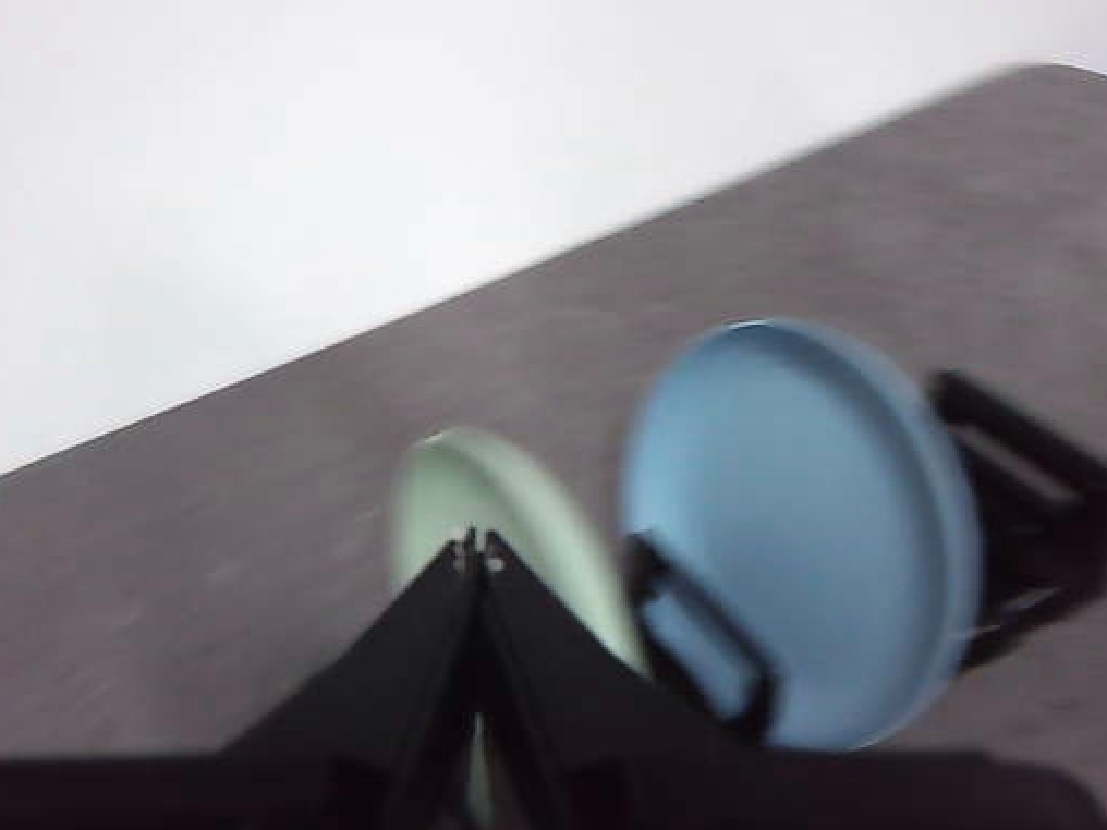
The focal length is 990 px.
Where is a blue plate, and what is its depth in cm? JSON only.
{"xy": [796, 473], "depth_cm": 49.1}
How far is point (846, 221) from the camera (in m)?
0.84
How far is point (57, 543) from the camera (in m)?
0.70
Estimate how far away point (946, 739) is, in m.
0.48
